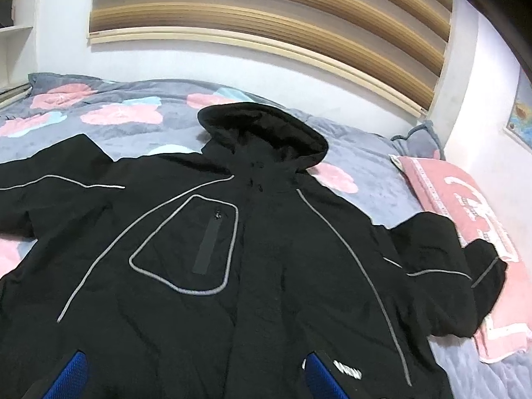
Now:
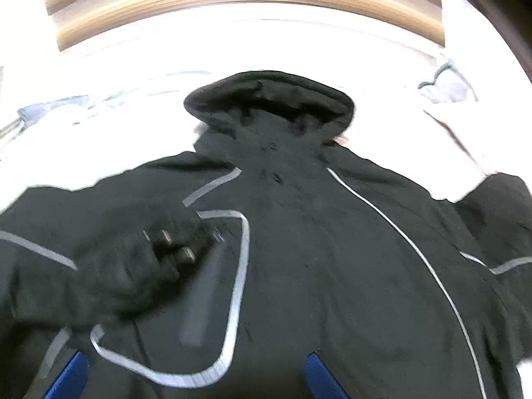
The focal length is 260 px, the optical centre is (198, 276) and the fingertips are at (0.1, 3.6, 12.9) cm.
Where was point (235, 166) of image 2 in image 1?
[231, 173]
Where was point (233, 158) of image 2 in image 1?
[230, 167]
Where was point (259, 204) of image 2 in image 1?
[246, 202]
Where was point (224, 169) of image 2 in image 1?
[223, 174]
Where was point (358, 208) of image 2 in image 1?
[313, 218]
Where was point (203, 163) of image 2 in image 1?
[208, 165]
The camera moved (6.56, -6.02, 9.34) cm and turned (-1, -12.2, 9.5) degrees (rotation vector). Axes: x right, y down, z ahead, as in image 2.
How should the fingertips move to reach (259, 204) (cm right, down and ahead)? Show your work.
Same point in image 1: (246, 202)
Lens distortion: small
With the camera's turn undone = (246, 202) rotated by (1, 12.2, -9.5) degrees = (292, 180)
Shift in x = 292 - 259 = 33 px
Pixels from centre = 292 - 198 = 94 px
Depth = (focal length × move right - pixels from centre × move ahead) / shift = (260 × 6.56 - 94 × 9.34) / 33 = (1705.6 - 877.96) / 33 = 827.64 / 33 = 25.1 cm
Right of the camera ≈ 6.2 cm
Down from the camera ≈ -7.3 cm
From the fingertips = (right, down, depth) - fingertips = (6.2, -7.3, 25.1) - (0.1, 3.6, 12.9) = (6.1, -10.9, 12.2) cm
Between the fingers? no
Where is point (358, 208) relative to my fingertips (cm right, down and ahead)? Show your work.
Same point in image 1: (313, 218)
Lens distortion: large, but it has little effect on this depth
With the camera's turn undone = (313, 218) rotated by (1, 12.2, -9.5) degrees = (374, 180)
Shift in y = 180 - 208 = -28 px
Pixels from centre = 180 - 276 = -96 px
Depth = (focal length × move down - pixels from centre × move ahead) / shift = (260 × (-6.02) - (-96) × 9.34) / (-28) = (-1565.2 - (-896.64)) / (-28) = -668.56 / (-28) = 23.9 cm
Right of the camera ≈ 17.5 cm
Down from the camera ≈ -7.6 cm
From the fingertips = (right, down, depth) - fingertips = (17.5, -7.6, 23.9) - (0.1, 3.6, 12.9) = (17.4, -11.2, 11.0) cm
Between the fingers? no
